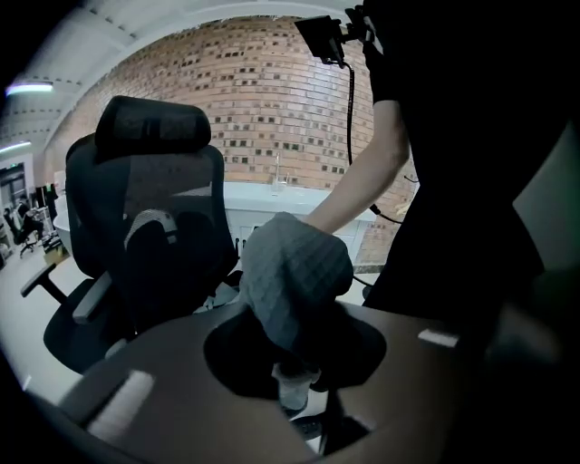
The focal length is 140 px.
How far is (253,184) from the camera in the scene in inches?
38.25

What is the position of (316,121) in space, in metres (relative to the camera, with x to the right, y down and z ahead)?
(0.206, -0.801, 0.852)

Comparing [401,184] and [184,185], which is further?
[401,184]

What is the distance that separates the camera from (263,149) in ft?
3.008

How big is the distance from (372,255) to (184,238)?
162.9 cm

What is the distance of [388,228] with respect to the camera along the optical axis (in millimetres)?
1251

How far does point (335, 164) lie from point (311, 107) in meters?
0.477

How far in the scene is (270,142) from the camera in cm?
90.1

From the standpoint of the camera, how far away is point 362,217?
63.6cm

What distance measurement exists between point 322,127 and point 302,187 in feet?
1.603

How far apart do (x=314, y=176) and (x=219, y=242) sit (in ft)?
2.739

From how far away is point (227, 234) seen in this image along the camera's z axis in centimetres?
54.8

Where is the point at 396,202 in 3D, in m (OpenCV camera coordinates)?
(1.068, -0.270, 1.144)

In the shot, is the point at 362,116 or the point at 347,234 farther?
the point at 362,116

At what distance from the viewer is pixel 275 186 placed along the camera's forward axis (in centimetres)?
96.3

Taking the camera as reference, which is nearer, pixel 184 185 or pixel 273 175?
pixel 184 185

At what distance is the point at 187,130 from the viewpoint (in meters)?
0.326

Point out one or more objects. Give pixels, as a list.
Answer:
- black office chair (145,227)
